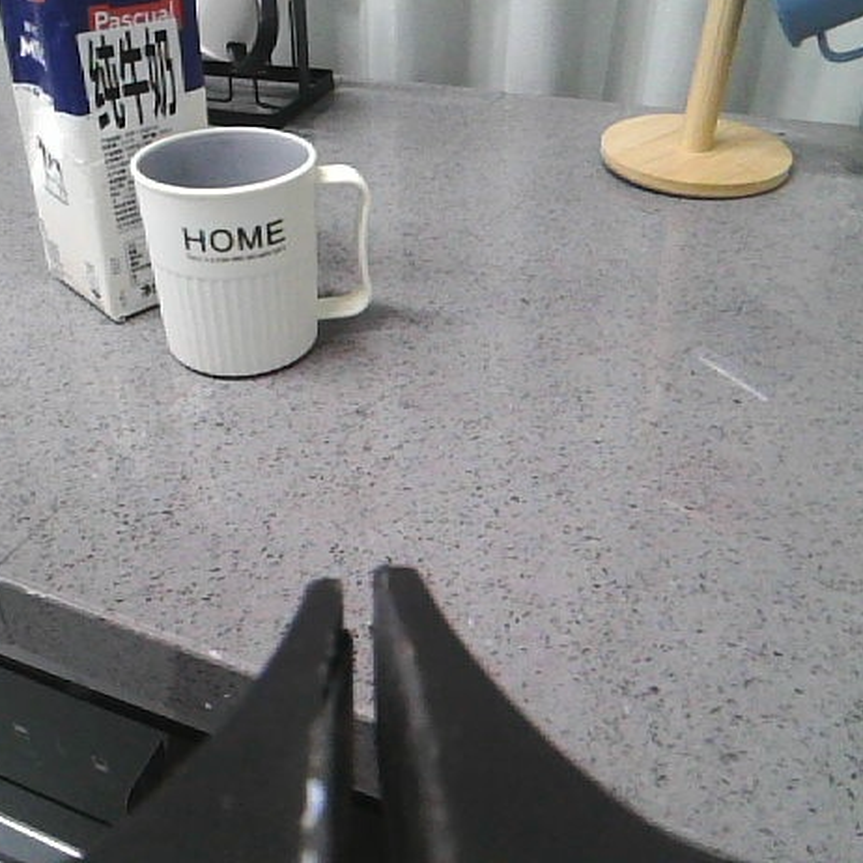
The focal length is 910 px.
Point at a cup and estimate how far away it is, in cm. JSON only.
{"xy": [228, 195], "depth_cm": 35.3}
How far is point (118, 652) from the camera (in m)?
0.308
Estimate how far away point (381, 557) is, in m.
0.319
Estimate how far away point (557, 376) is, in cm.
41.4
